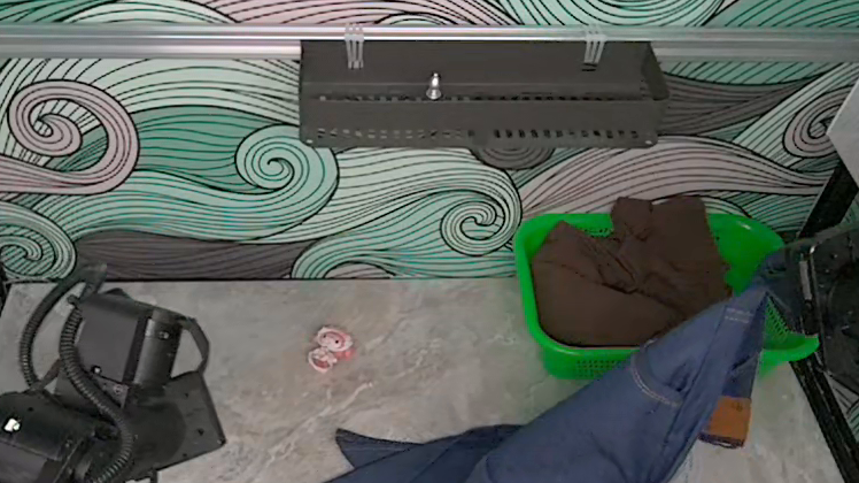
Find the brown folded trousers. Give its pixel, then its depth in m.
(577, 260), 1.159 m
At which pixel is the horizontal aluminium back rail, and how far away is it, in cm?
(641, 38), 97.9 cm
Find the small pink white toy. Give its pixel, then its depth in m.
(330, 344), 1.133 m
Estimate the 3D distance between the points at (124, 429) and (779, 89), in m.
0.947
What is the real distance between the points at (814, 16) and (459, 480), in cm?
68.9
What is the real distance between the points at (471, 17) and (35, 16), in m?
0.513
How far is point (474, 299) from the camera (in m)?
1.248
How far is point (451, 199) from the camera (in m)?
1.197
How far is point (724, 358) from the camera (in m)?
0.688
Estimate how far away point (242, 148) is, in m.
1.126
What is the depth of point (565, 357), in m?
1.052
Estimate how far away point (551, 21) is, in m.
0.989
